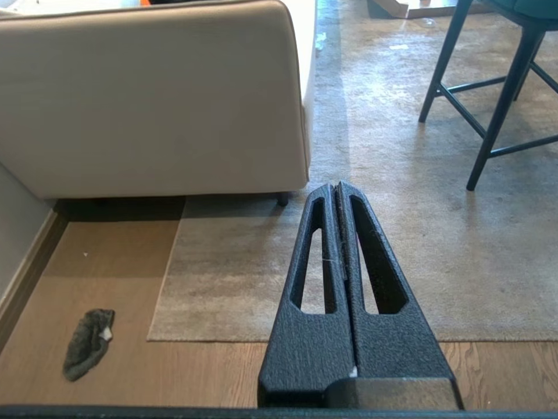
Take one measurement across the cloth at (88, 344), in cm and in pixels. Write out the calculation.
Real span ~ 10.4 cm
Edges: (71, 337), (106, 351)
Apparent span = sqrt((106 - 71)**2 + (351 - 337)**2) = 38 px
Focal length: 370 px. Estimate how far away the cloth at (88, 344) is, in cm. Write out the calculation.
Depth = focal length * real span / apparent span = 370 * 10.4 / 38 = 101.3 cm
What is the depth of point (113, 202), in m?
1.311
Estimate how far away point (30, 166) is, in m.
1.030
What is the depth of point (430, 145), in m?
1.358
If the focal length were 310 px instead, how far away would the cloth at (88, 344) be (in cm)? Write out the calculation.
Depth = focal length * real span / apparent span = 310 * 10.4 / 38 = 84.8 cm
